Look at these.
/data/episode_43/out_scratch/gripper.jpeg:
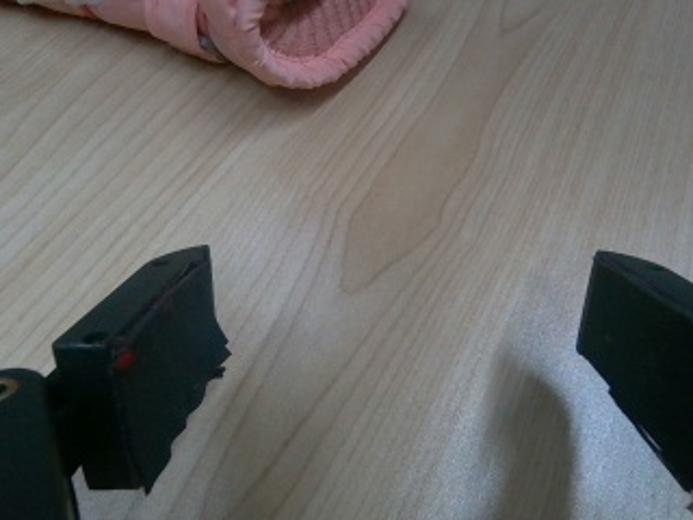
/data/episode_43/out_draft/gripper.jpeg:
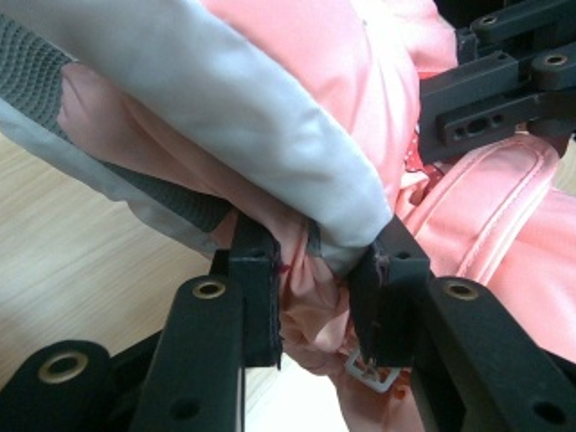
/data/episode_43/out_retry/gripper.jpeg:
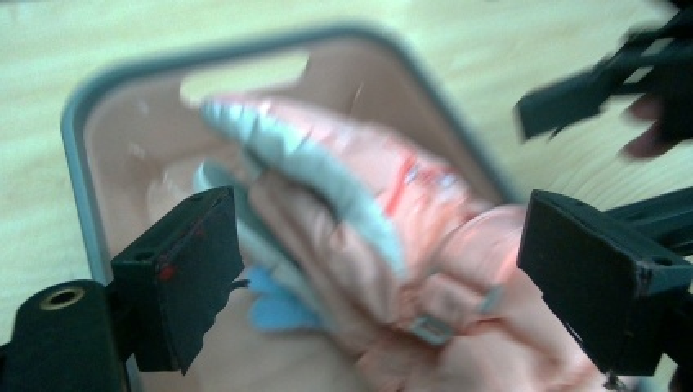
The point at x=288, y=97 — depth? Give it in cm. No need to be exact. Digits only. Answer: 25
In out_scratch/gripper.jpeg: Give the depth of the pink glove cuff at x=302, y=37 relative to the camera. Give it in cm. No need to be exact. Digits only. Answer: 16
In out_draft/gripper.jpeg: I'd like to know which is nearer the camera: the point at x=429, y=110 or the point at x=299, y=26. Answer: point at x=299, y=26
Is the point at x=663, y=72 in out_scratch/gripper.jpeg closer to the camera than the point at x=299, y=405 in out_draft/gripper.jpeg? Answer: yes
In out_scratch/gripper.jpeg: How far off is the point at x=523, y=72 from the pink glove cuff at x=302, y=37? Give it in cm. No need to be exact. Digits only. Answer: 8
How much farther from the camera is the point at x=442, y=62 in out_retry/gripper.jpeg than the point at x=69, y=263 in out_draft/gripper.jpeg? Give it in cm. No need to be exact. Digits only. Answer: 13
